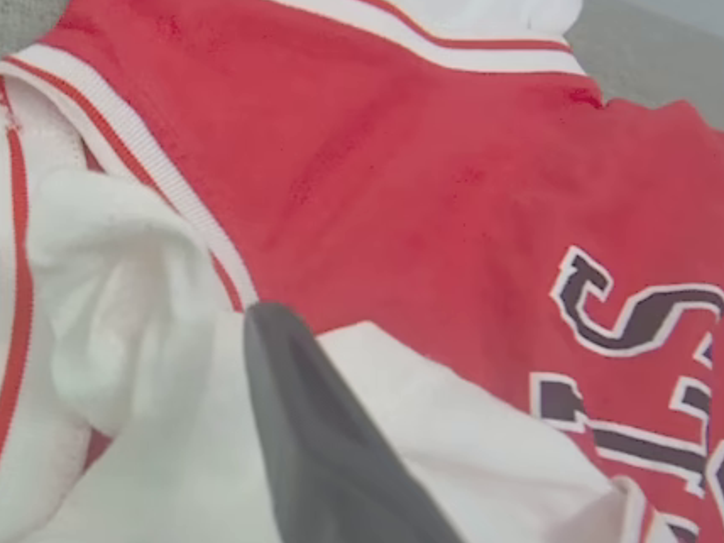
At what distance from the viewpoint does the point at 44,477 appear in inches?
5.58

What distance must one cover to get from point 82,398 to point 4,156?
2.48 inches

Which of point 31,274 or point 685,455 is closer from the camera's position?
point 31,274

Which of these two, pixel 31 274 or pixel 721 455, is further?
pixel 721 455

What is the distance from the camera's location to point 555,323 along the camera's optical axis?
0.722 feet

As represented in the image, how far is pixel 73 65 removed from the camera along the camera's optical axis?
185 millimetres

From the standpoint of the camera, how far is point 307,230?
205 mm

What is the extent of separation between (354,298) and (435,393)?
0.102 ft

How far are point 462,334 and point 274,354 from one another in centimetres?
12.0

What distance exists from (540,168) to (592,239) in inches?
1.00

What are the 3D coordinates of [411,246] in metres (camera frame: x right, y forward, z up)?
(0.011, 0.217, 0.006)

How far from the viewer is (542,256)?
232 mm

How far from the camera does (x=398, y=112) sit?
246 mm

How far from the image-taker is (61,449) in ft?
0.478

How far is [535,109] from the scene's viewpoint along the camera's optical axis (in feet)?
0.897

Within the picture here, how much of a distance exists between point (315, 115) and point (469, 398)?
0.086 m

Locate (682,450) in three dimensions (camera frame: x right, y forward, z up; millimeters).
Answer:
(73, 222, -42)

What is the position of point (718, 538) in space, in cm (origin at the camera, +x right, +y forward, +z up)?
(8.4, 23.1, -6.5)

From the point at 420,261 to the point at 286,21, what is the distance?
0.256 feet

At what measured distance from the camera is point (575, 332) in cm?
22.2
